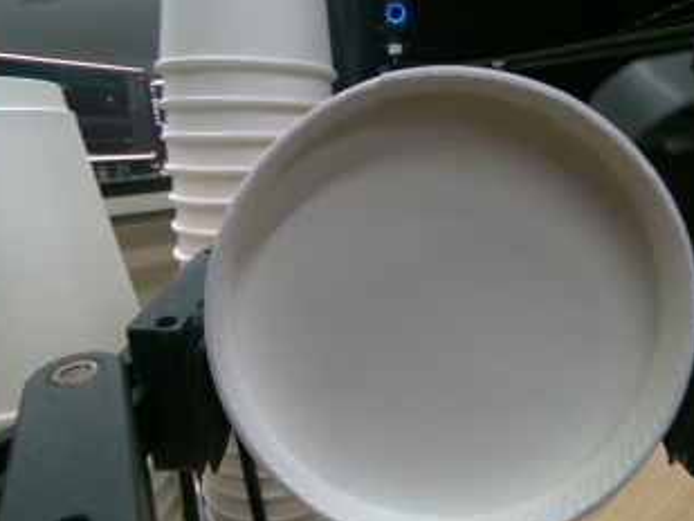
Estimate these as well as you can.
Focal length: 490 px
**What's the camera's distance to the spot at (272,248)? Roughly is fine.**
0.08 meters

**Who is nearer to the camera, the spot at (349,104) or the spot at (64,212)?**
the spot at (349,104)

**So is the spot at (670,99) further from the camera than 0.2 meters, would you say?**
no

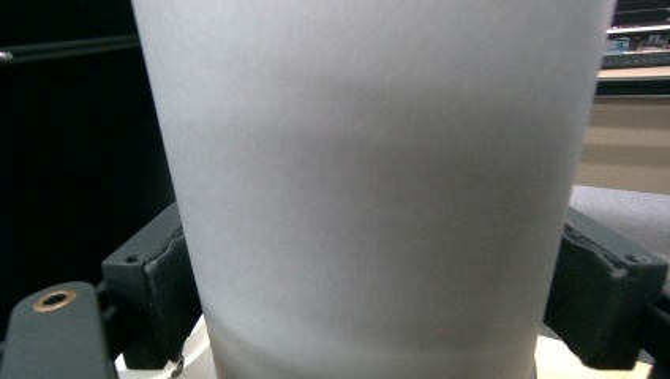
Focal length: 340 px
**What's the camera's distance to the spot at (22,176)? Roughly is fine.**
0.89 meters

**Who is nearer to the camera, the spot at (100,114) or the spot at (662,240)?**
the spot at (100,114)

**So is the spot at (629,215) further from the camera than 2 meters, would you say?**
no

